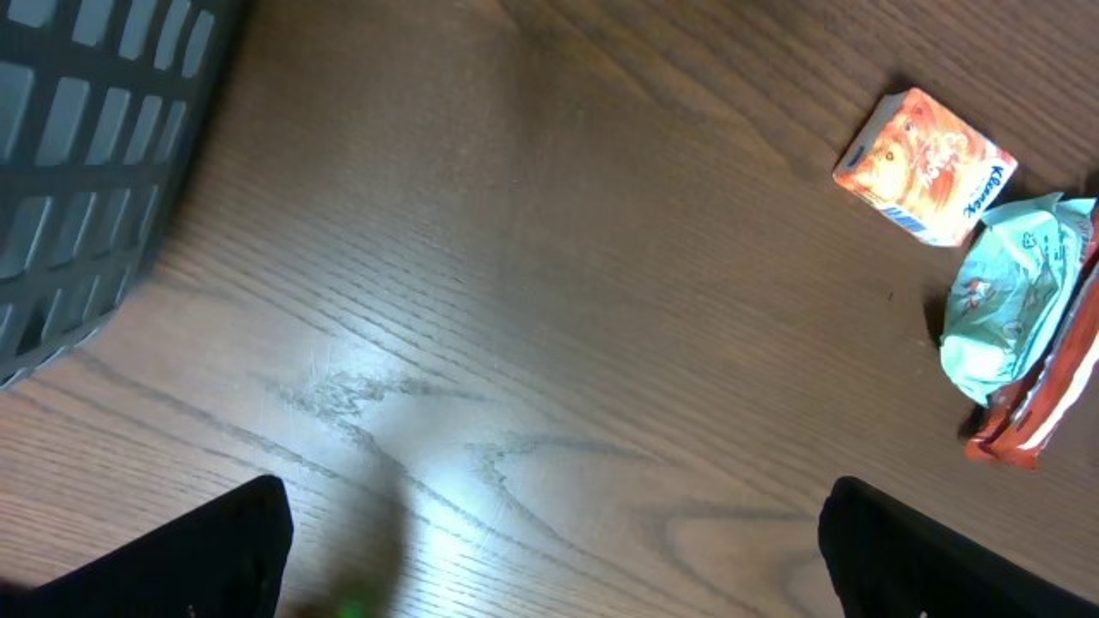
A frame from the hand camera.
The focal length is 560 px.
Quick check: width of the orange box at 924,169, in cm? around 7.4 centimetres
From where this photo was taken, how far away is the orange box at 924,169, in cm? around 28.3 centimetres
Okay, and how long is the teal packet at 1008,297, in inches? around 4.7 inches
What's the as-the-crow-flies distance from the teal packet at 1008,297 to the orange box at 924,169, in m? around 0.092 metres
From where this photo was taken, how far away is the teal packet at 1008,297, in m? around 0.304 metres
